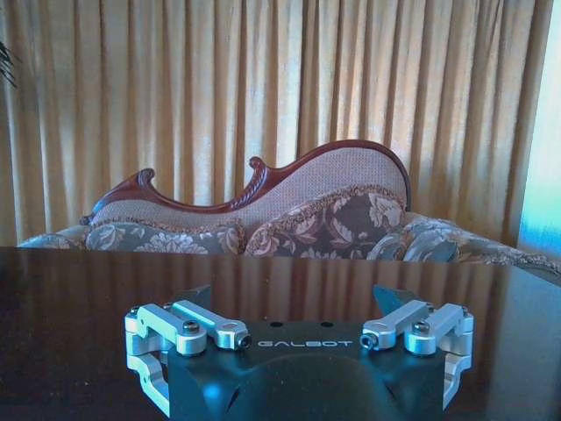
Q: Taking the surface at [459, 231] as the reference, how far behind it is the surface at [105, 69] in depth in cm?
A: 88 cm.
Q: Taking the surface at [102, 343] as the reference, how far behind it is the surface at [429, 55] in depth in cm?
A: 191 cm.
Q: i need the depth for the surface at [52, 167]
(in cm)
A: 226 cm.
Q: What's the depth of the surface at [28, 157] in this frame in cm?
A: 225 cm.
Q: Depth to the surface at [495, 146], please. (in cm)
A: 232 cm.
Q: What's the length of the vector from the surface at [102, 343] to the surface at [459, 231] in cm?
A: 131 cm.
